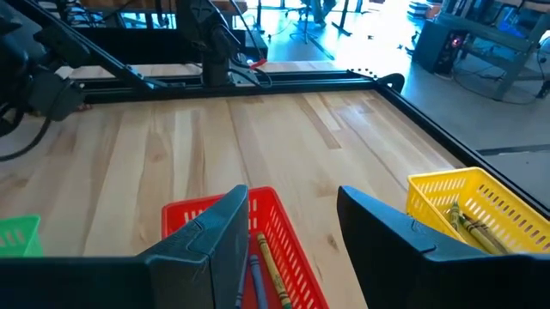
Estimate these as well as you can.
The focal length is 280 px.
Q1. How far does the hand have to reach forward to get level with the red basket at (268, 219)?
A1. About 15.9 centimetres.

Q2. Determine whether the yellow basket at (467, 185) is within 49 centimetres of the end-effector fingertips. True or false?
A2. True.

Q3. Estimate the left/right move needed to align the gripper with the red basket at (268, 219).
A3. Left: 1.6 centimetres.

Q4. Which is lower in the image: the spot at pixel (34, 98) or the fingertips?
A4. The fingertips.

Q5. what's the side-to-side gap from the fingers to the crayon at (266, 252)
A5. Left: 1.8 centimetres.

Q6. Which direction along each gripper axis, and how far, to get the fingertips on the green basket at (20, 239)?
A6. Left: 23.8 centimetres, down: 10.4 centimetres, forward: 11.0 centimetres.

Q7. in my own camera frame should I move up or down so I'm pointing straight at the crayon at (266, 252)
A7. Down.

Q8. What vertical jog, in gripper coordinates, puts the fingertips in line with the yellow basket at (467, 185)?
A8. Down: 10.5 centimetres.

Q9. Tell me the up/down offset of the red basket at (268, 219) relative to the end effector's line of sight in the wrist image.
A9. Down: 11.4 centimetres.

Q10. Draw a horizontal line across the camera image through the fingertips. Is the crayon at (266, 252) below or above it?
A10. Below.

